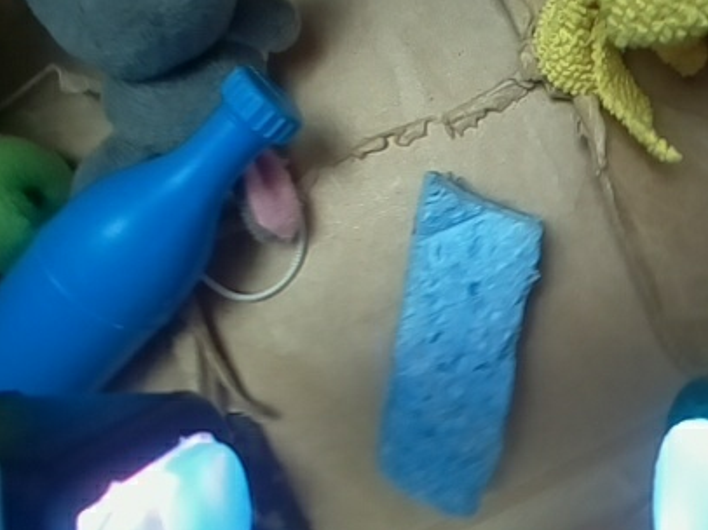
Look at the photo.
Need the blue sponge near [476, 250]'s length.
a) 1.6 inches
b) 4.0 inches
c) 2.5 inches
c)

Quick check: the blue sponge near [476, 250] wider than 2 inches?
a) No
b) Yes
a)

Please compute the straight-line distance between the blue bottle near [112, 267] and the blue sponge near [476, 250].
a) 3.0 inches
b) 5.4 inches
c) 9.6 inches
a)

